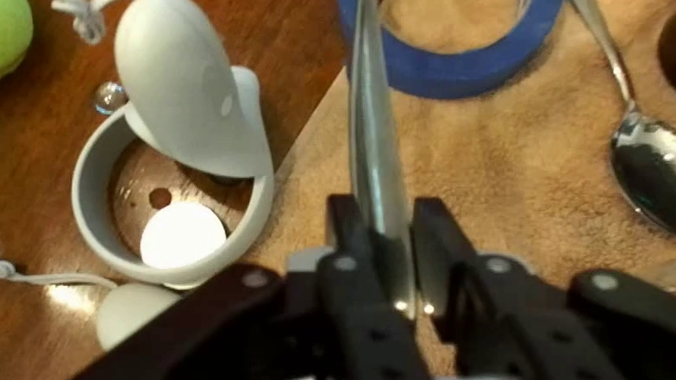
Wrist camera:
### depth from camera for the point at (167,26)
approximately 19.9 centimeters

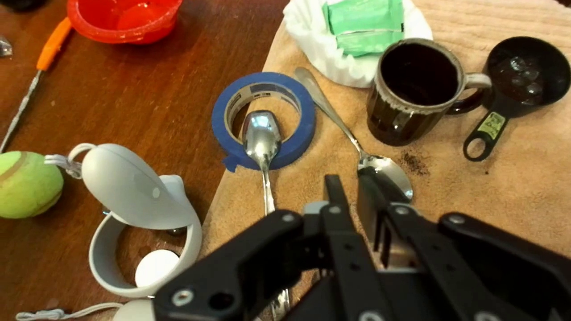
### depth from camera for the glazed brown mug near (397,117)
approximately 29.3 centimeters

